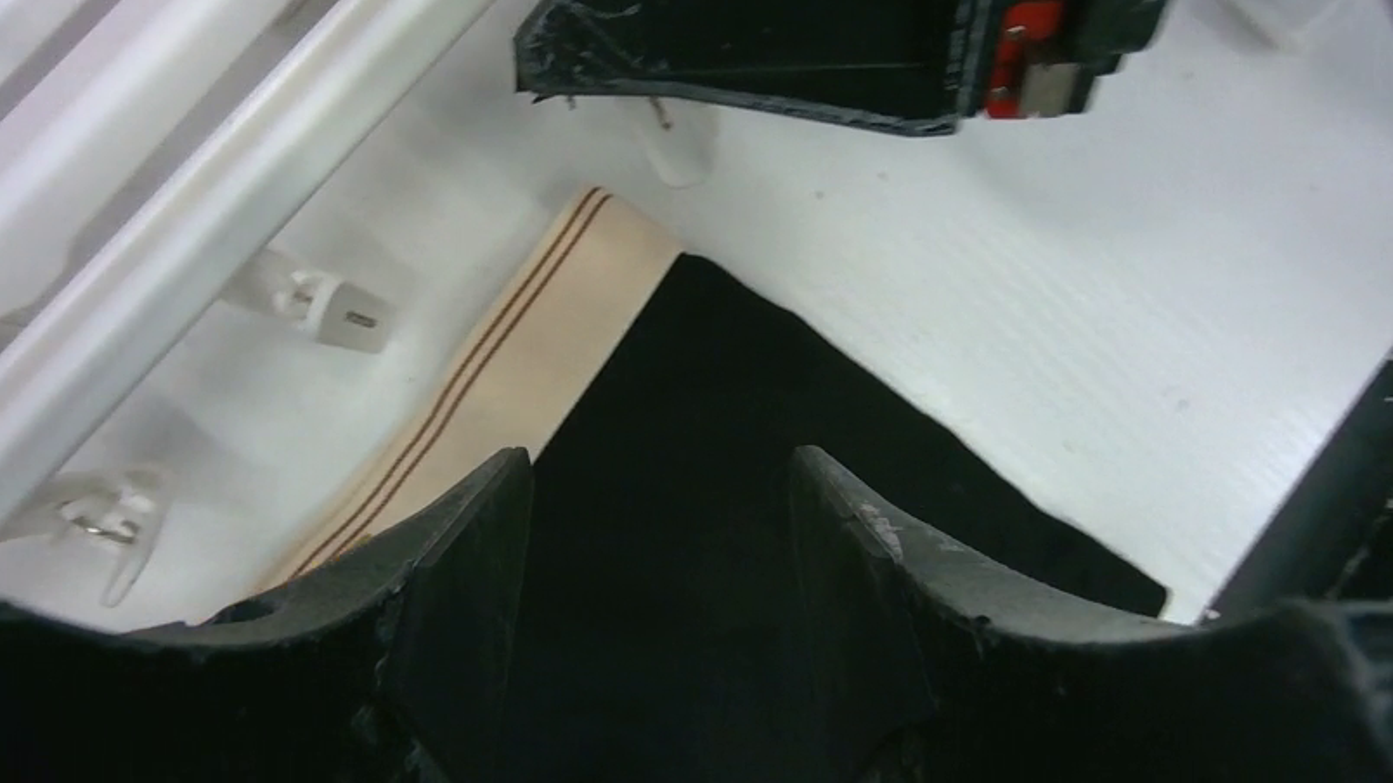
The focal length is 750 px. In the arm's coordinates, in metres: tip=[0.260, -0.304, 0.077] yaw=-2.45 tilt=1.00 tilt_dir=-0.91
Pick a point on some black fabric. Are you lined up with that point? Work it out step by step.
Black fabric: pixel (660, 683)
Spot straight below the gripper: (651, 460)
Gap right in the image ≈ 0.002 m
Gap up in the image ≈ -0.062 m
Image right, in the arm's axes = (cos(yaw), sin(yaw)) = (cos(-2.45), sin(-2.45)) = (-0.770, -0.638)
Image up, in the arm's axes = (-sin(yaw), cos(yaw)) = (0.638, -0.770)
Move = gap right × image right + gap up × image up = 0.002 × (-0.770, -0.638) + (-0.062) × (0.638, -0.770) = (-0.041, 0.046) m
Goal = tip + move = (0.260, -0.304) + (-0.041, 0.046) = (0.219, -0.258) m
Length of the move = √((-0.041)² + 0.046²) = 0.062 m
Lined up (within 0.02 m)? 0.062 ≥ 0.02, so no
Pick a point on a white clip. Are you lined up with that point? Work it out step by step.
White clip: pixel (324, 323)
Spot straight below the gripper: (651, 460)
Gap right in the image ≈ -0.084 m
Gap up in the image ≈ 0.036 m
Image right, in the arm's axes = (cos(yaw), sin(yaw)) = (cos(-2.45), sin(-2.45)) = (-0.770, -0.638)
Image up, in the arm's axes = (-sin(yaw), cos(yaw)) = (0.638, -0.770)
Move = gap right × image right + gap up × image up = -0.084 × (-0.770, -0.638) + 0.036 × (0.638, -0.770) = (0.088, 0.026) m
Goal = tip + move = (0.260, -0.304) + (0.088, 0.026) = (0.348, -0.278) m
Length of the move = √(0.088² + 0.026²) = 0.092 m
Lined up (within 0.02 m)? 0.092 ≥ 0.02, so no
